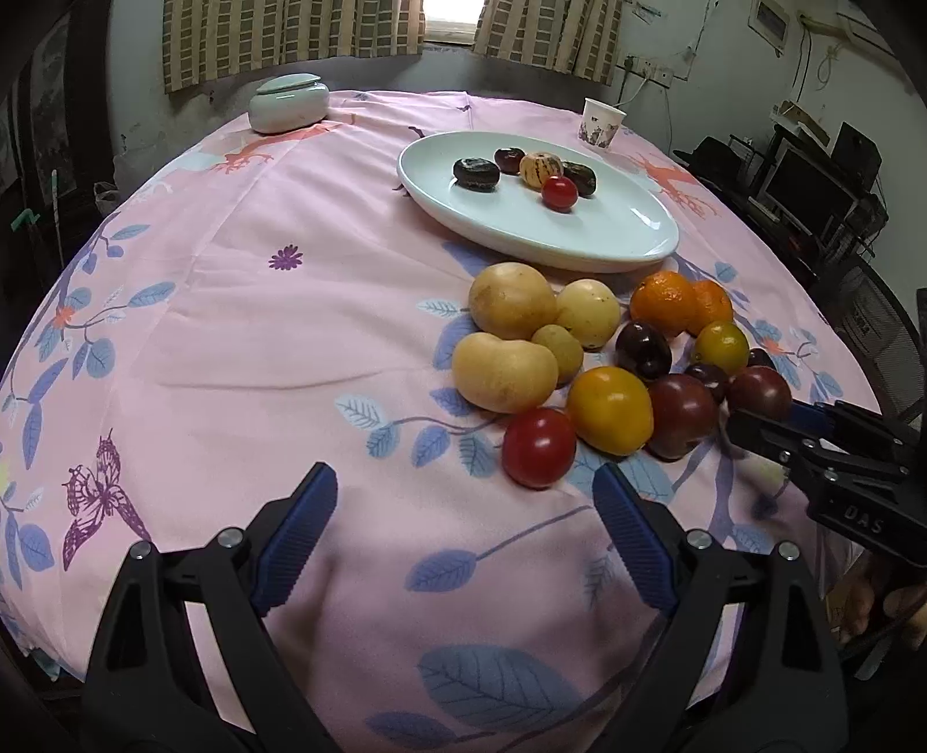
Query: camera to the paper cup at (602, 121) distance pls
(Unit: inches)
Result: about 17.1 in
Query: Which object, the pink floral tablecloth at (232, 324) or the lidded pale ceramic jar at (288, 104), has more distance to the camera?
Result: the lidded pale ceramic jar
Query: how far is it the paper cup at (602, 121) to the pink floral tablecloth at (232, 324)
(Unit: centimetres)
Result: about 57.1 cm
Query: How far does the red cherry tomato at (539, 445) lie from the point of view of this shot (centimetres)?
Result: about 12.8 cm
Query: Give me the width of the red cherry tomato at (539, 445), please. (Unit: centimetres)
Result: about 2.9 cm
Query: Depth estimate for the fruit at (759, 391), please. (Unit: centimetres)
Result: about 13.1 cm
